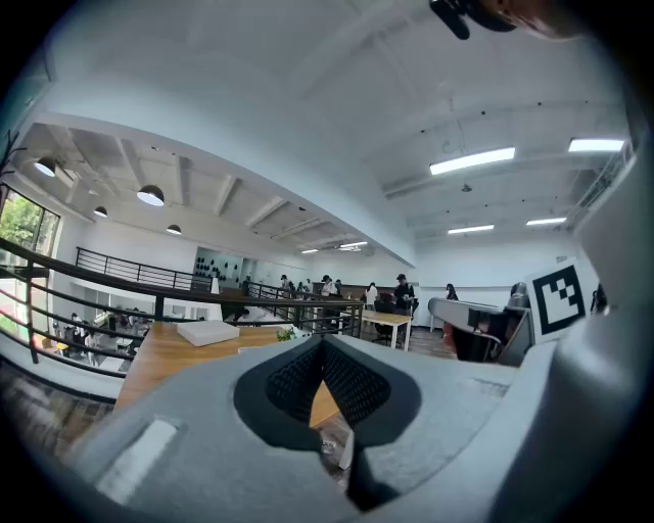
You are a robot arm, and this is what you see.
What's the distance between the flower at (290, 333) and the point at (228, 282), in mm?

About 7689 mm.

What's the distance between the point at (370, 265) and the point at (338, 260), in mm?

About 1795 mm.

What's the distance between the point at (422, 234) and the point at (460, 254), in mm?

About 1642 mm.

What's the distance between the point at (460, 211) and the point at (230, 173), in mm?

About 5720 mm.

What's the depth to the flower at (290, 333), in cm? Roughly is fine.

About 77 cm.

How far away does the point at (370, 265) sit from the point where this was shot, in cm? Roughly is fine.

About 701 cm.

